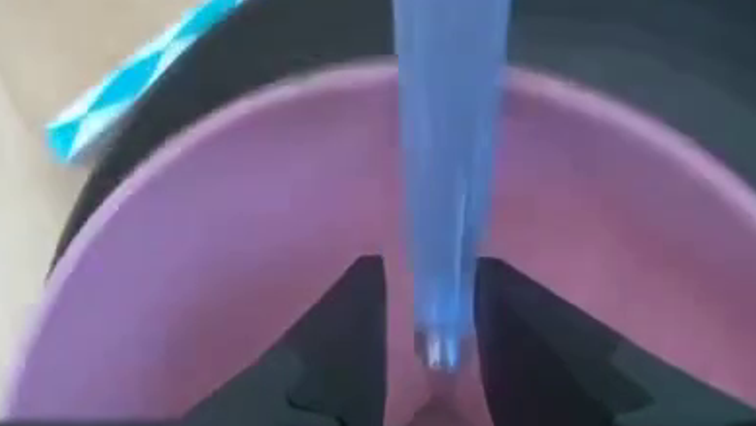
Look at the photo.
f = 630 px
Prompt: How far must the jaws travel forward to reach the level of the black plate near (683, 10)?
1: 0.9 inches
2: 1.5 inches
3: 2.6 inches
Response: 3

Prompt: Measured only along the gripper's pointing direction, how far away from the fingertips is the pink bowl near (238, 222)?
1: 1.0 inches
2: 1.8 inches
Response: 1

Prompt: Is the pointing axis of your fingers within 1 inch of the black plate?
1: No
2: Yes
Response: 1

Prompt: Looking at the image, is the pink bowl situated on the gripper's left or right?
1: left
2: right
Response: 1

